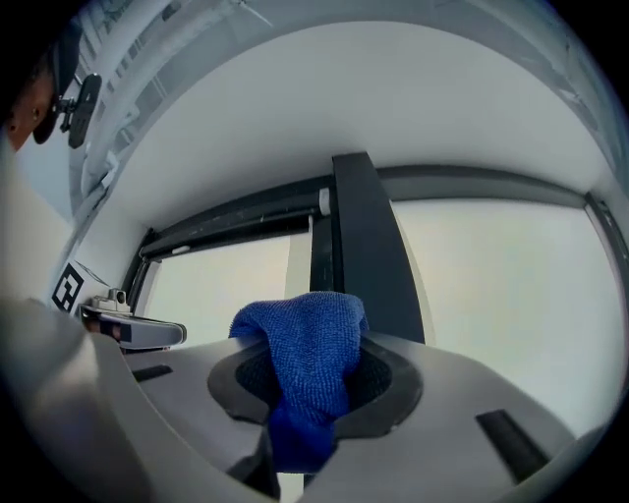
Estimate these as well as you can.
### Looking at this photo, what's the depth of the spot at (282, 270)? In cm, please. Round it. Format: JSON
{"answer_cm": 32}

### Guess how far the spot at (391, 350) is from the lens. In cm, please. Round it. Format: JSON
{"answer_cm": 6}

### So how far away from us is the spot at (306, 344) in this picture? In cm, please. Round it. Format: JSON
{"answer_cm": 7}

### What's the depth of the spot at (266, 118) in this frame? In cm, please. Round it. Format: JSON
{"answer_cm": 22}

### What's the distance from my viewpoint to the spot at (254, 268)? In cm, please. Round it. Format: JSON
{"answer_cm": 34}

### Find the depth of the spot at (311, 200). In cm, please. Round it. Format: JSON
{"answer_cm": 25}

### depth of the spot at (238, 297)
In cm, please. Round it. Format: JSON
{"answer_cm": 31}

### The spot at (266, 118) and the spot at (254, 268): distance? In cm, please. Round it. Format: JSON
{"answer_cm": 33}

